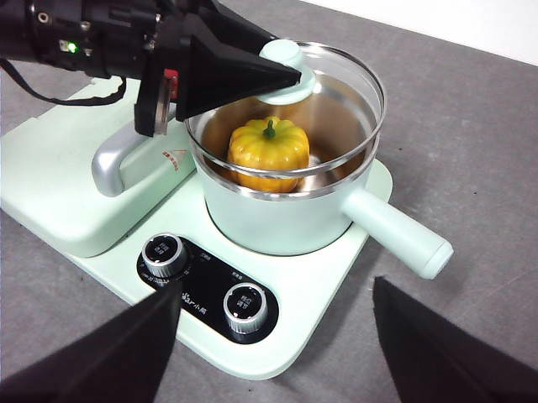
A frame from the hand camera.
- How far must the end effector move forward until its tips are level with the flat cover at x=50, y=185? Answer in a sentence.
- Measured along the approach axis, the fingertips are short of the flat cover at x=50, y=185 by 8.7 in.
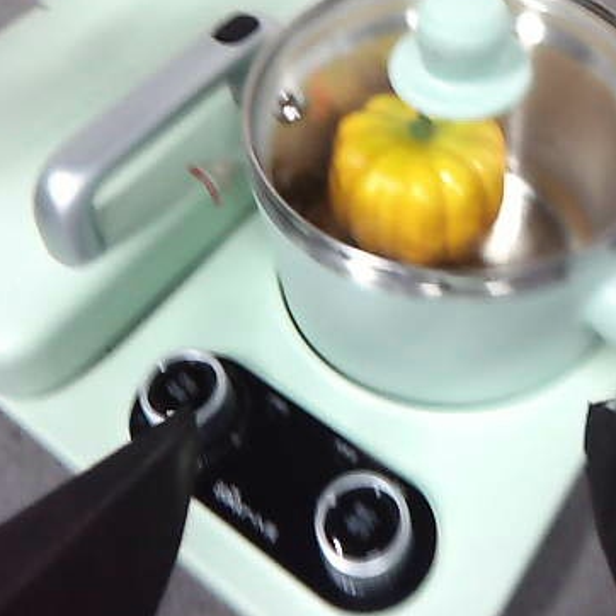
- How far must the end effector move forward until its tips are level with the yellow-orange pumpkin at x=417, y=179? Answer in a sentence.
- Measured along the approach axis, the fingertips are short of the yellow-orange pumpkin at x=417, y=179 by 7.8 in.
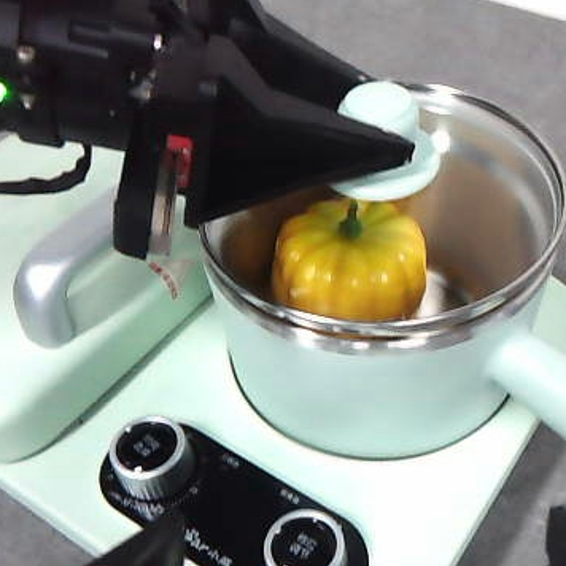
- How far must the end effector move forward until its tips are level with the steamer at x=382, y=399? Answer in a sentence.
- Measured along the approach axis, the fingertips are short of the steamer at x=382, y=399 by 6.4 in.
